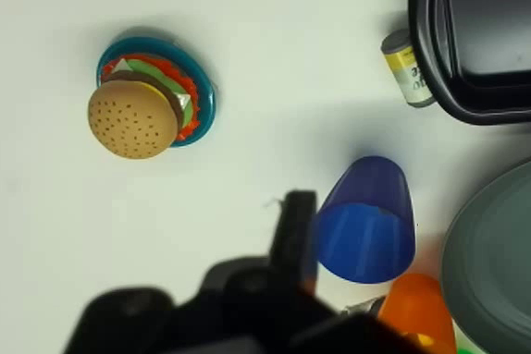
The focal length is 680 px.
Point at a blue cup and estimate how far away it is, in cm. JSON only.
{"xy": [365, 196], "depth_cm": 49.1}
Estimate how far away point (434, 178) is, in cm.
55.9
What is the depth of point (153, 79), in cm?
50.4
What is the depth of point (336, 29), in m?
0.503
